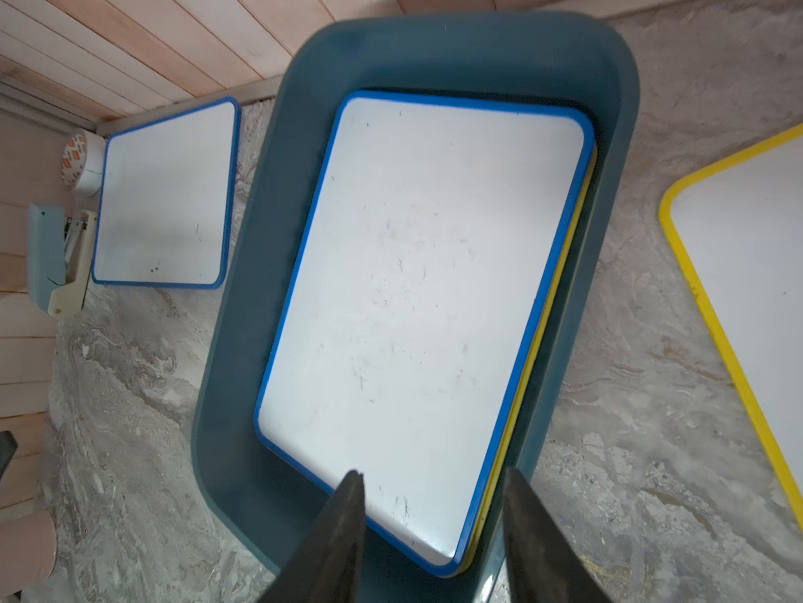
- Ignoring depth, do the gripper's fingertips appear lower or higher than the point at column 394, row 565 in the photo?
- Higher
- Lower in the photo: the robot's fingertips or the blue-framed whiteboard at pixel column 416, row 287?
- The robot's fingertips
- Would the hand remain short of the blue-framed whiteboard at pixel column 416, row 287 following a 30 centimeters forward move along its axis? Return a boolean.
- False
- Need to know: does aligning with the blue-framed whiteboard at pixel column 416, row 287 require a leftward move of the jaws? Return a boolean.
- True
